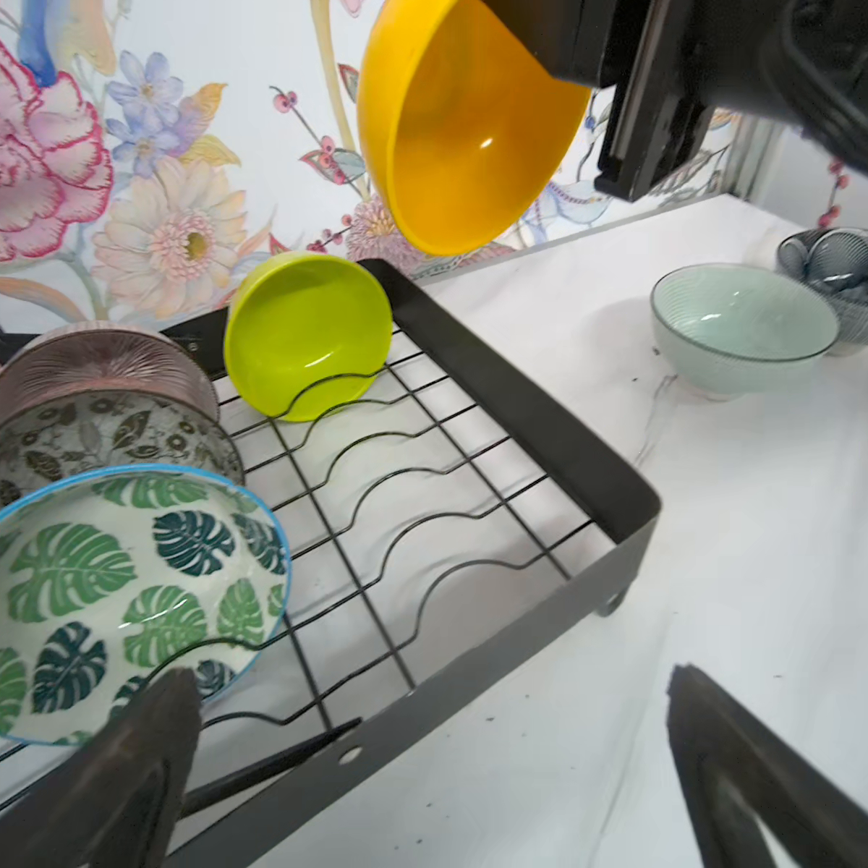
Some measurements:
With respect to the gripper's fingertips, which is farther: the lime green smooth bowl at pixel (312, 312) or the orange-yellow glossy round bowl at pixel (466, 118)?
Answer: The lime green smooth bowl
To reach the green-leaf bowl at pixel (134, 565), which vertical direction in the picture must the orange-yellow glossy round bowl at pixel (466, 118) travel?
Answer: Down
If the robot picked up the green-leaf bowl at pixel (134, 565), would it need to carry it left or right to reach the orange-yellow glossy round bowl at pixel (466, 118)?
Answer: Right
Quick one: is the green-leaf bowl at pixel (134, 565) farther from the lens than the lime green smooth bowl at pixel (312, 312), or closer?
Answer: Closer
